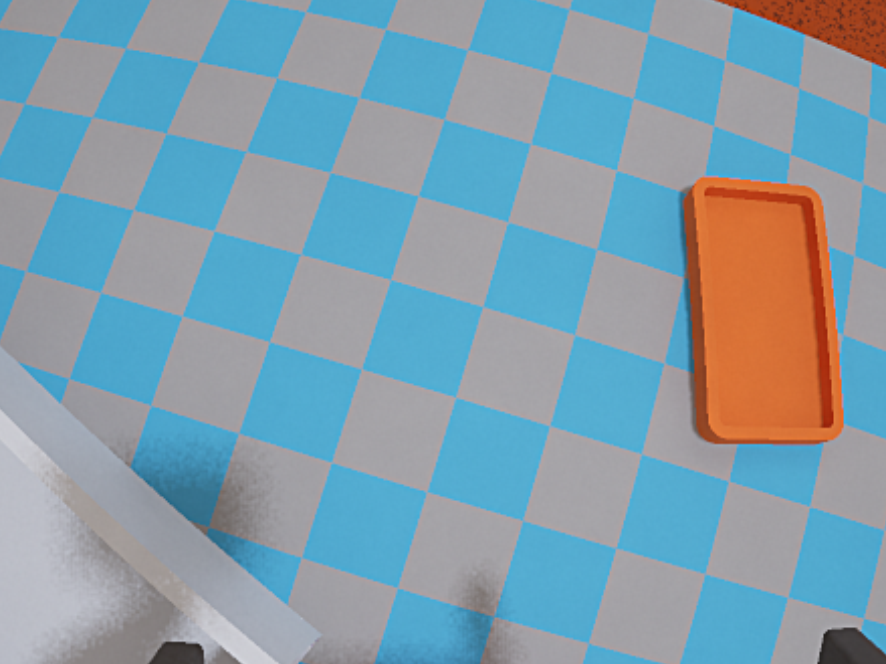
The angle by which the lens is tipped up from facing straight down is 15°.
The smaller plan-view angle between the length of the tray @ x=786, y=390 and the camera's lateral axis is 89°.
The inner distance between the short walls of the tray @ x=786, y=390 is 110 mm.
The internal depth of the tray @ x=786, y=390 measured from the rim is 10 mm.
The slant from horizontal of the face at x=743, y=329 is 0°.
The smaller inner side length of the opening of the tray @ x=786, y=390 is 56 mm.
